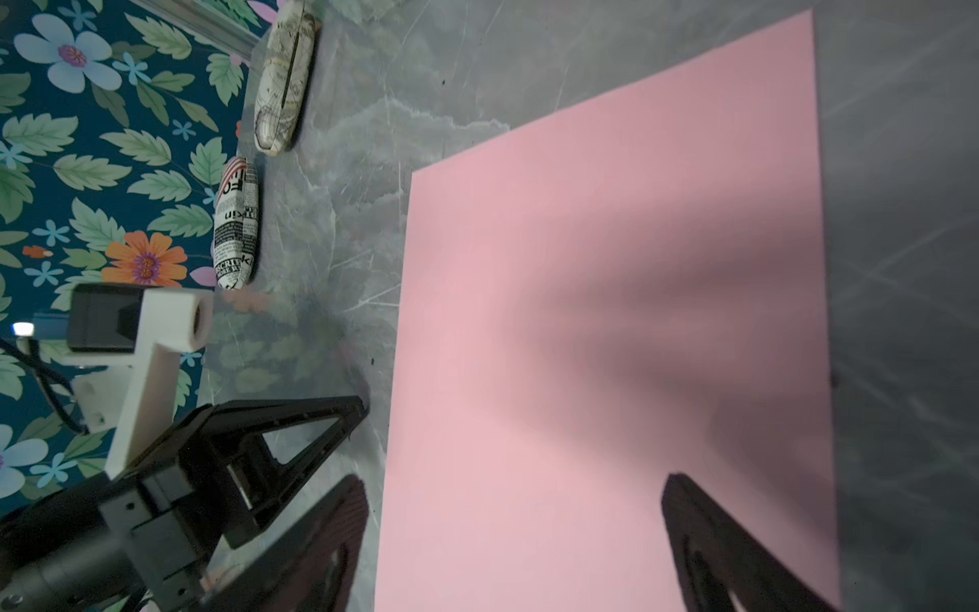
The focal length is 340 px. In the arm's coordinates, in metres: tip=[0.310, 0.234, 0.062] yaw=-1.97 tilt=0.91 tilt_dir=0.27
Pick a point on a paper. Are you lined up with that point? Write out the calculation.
Paper: pixel (613, 342)
Going straight down, the gripper lands at: (591, 459)
Error right in the picture ≈ 0.012 m
Error up in the picture ≈ 0.042 m
Picture right, in the arm's axes = (cos(yaw), sin(yaw)) = (cos(-1.97), sin(-1.97)) = (-0.389, -0.921)
Picture up, in the arm's axes = (-sin(yaw), cos(yaw)) = (0.921, -0.389)
Move = error right × picture right + error up × picture up = 0.012 × (-0.389, -0.921) + 0.042 × (0.921, -0.389) = (0.034, -0.027) m
Target = tip + move = (0.310, 0.234) + (0.034, -0.027) = (0.344, 0.207) m
Length of the move = √(0.034² + (-0.027)²) = 0.043 m
Lined up (within 0.02 m)? 0.043 ≥ 0.02, so no
